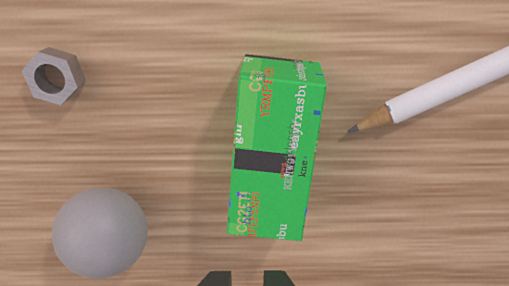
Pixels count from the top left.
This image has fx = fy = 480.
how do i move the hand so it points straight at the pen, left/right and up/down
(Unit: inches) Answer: right by 3.4 inches and up by 2.0 inches
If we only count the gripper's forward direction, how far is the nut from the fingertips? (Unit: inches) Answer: 2.7 inches
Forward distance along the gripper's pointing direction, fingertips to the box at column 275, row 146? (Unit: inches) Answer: 1.5 inches
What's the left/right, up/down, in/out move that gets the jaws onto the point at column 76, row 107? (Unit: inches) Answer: left by 3.1 inches, up by 1.4 inches and forward by 2.9 inches
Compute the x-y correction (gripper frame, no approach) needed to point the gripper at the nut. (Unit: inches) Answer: left by 3.4 inches and up by 1.8 inches
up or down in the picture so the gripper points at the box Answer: up
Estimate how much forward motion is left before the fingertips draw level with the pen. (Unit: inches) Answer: 2.5 inches
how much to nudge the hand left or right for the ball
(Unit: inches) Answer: left by 2.4 inches
